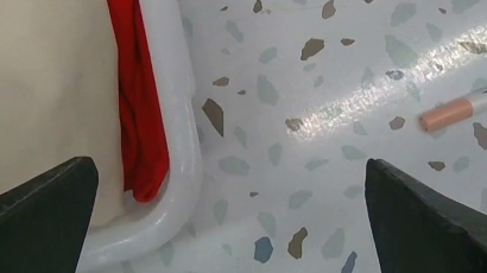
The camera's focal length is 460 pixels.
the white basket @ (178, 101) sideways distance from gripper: 2.5 cm to the left
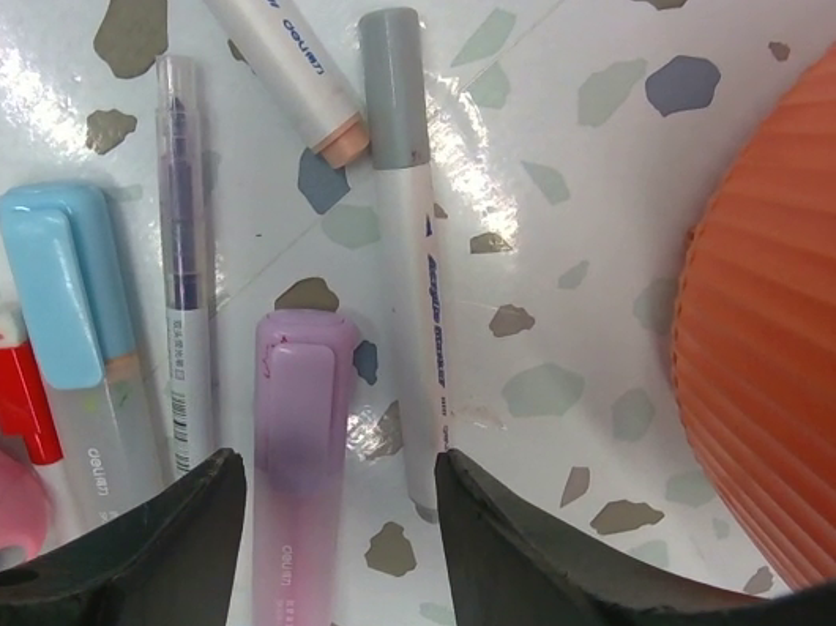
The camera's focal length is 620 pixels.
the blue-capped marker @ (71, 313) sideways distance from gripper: 5.9 cm to the left
